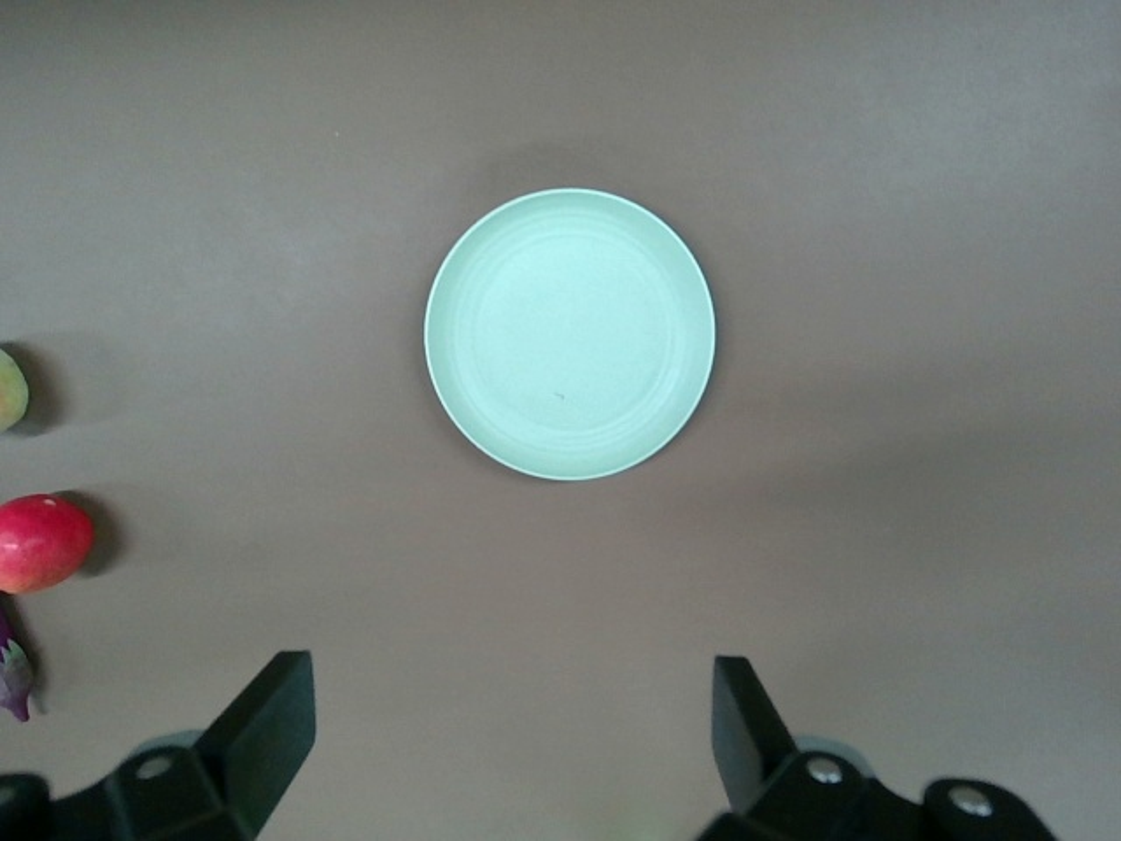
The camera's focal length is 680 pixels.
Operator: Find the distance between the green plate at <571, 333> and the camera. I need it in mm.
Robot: The camera is 546 millimetres from the green plate at <571, 333>.
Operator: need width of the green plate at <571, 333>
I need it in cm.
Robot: I'd estimate 22.6 centimetres.
